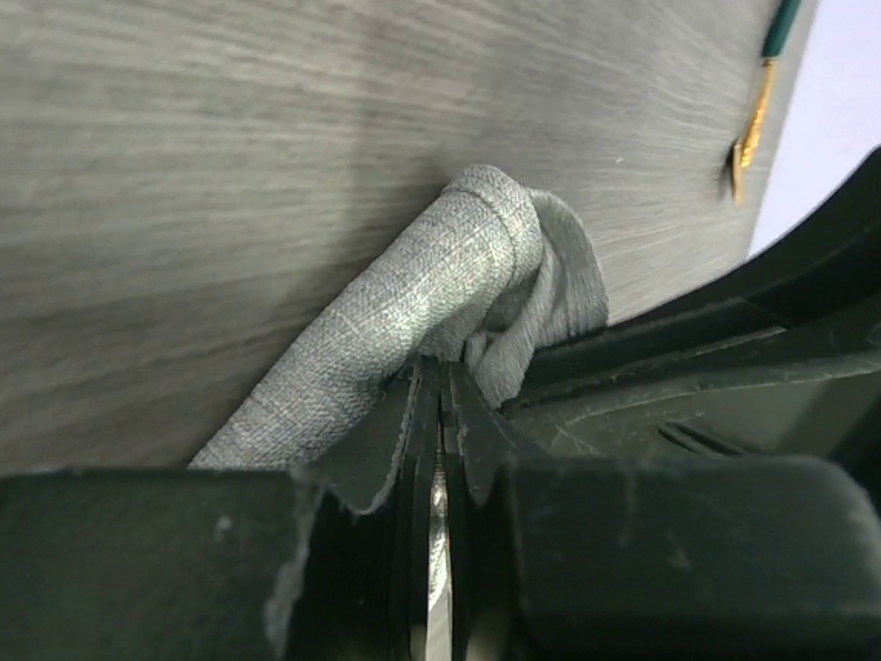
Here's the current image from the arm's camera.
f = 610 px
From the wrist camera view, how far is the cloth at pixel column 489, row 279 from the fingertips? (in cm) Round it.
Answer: 3 cm
